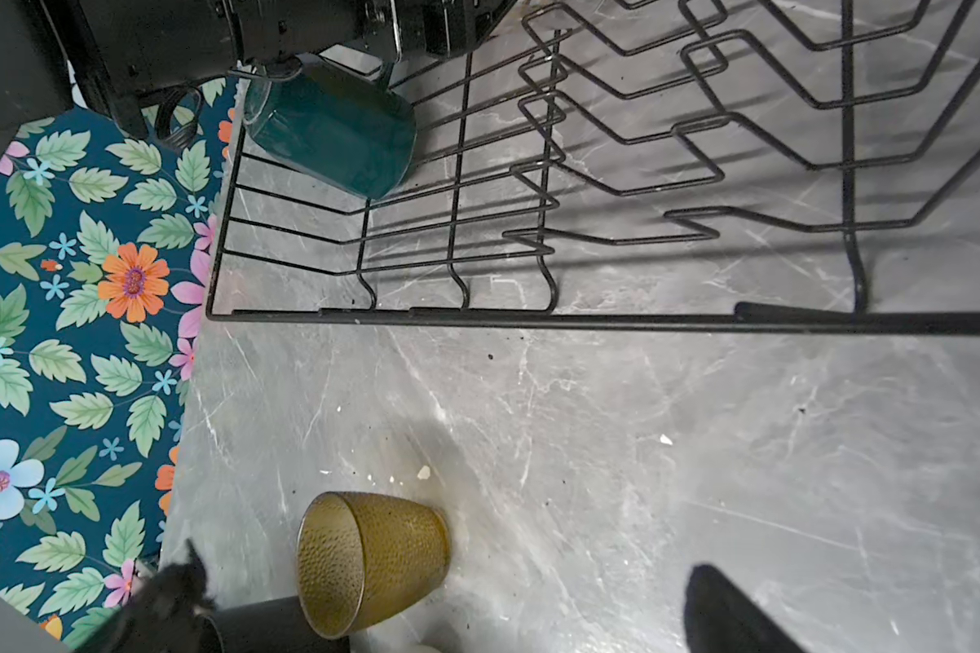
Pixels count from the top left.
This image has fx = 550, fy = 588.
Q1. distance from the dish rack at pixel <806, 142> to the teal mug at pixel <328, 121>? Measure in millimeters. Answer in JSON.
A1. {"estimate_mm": 281}

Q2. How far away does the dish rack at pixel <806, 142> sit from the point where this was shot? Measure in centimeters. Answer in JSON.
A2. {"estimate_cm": 25.0}

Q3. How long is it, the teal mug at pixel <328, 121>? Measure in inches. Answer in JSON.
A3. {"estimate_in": 5.0}

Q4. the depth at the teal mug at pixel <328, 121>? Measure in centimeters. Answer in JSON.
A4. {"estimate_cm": 38.5}

